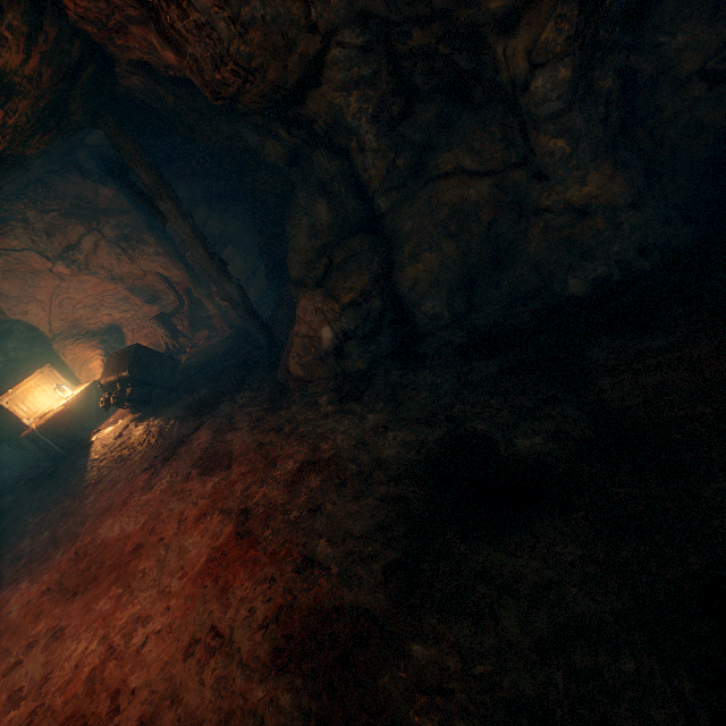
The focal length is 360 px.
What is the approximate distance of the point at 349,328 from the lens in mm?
4711

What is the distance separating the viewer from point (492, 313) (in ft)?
14.4

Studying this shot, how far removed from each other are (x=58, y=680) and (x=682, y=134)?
8.10 metres

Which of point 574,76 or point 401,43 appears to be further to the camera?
point 401,43

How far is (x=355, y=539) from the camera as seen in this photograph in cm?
279

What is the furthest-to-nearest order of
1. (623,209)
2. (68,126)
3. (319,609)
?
(68,126)
(623,209)
(319,609)

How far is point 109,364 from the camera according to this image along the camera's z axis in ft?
28.5

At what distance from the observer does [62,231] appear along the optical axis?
9.75 metres

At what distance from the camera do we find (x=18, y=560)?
17.1 ft

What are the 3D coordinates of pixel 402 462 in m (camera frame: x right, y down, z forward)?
(0.35, 0.88, 3.22)

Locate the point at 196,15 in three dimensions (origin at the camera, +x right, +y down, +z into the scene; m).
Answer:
(-1.47, -3.08, 3.21)

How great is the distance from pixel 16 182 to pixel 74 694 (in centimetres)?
986

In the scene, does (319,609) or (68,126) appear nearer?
(319,609)

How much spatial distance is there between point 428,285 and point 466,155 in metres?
1.64

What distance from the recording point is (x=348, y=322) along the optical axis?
15.3 ft

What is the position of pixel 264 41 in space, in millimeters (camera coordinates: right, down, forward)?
(-936, -3068, 3463)

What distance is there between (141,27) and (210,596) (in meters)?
5.46

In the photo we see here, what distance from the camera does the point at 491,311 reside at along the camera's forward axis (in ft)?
14.5

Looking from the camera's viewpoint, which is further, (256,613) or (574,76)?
(574,76)

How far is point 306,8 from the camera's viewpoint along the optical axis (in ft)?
11.4

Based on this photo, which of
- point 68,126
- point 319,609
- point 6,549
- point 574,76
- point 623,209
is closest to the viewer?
point 319,609

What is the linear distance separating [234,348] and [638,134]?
26.0 feet

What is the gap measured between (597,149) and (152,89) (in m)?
5.81
